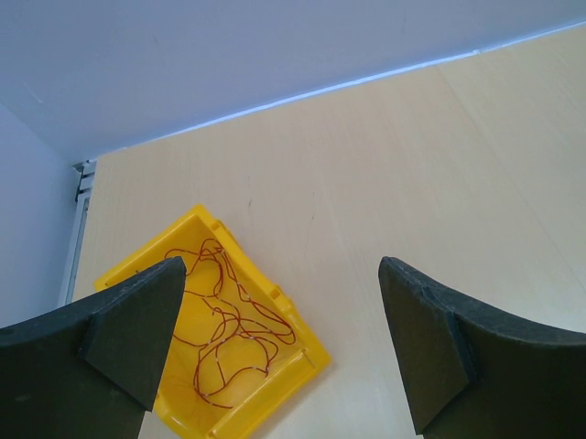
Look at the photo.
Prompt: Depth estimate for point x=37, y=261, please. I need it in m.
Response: 0.434 m.

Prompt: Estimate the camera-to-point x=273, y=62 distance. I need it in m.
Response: 0.464 m.

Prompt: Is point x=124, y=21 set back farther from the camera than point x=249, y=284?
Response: Yep.

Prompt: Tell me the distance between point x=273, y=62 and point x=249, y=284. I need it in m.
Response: 0.296 m.

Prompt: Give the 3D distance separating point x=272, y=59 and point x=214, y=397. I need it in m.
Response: 0.395 m.

